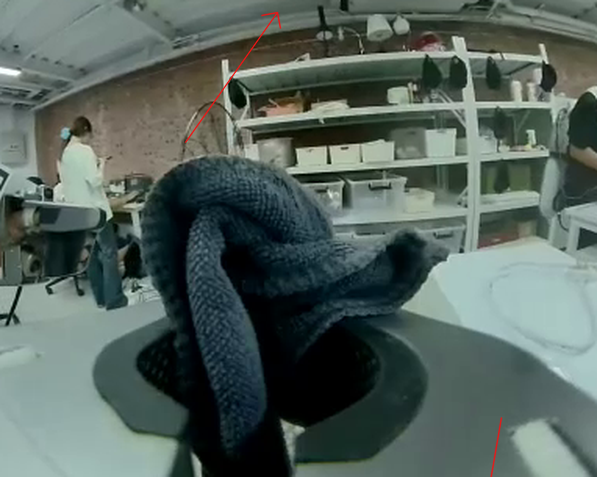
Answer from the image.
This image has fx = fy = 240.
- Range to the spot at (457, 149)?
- approx. 1.78 m
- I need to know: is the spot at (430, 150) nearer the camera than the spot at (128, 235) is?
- yes
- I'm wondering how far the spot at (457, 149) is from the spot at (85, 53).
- approx. 4.58 m
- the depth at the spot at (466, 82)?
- approx. 1.37 m
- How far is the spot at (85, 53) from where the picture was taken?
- approx. 1.74 m
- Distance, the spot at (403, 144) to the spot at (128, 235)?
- approx. 2.73 m
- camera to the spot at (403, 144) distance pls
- approx. 1.65 m
